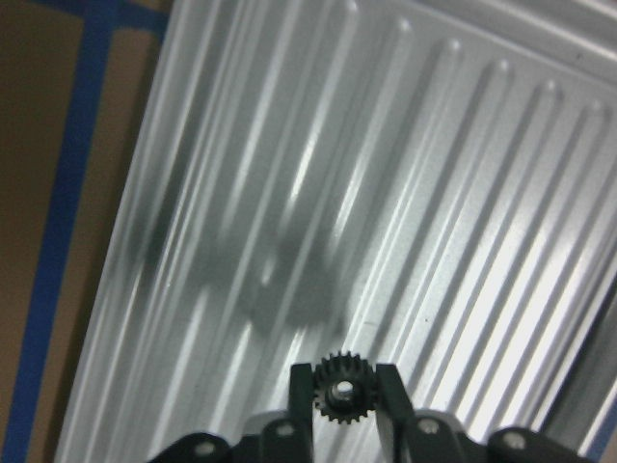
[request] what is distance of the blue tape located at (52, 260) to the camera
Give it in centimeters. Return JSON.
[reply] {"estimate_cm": 16.6}
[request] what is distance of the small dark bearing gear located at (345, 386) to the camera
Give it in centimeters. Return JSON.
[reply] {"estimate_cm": 15.0}
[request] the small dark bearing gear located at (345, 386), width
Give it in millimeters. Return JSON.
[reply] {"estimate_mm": 20}
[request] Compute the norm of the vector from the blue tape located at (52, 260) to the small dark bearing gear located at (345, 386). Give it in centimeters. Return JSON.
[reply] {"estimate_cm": 11.6}
